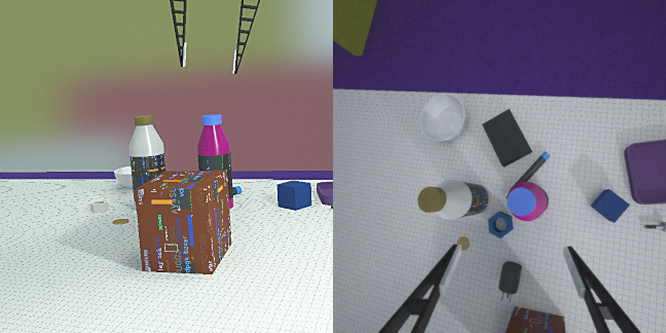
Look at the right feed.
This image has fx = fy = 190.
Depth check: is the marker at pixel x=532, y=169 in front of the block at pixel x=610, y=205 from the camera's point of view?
Nope
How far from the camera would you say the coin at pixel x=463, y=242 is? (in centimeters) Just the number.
36.2
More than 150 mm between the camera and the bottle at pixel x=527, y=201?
Yep
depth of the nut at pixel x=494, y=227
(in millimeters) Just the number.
340
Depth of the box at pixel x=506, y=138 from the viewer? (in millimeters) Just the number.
351
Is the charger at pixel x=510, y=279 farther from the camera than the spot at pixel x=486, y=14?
Nope
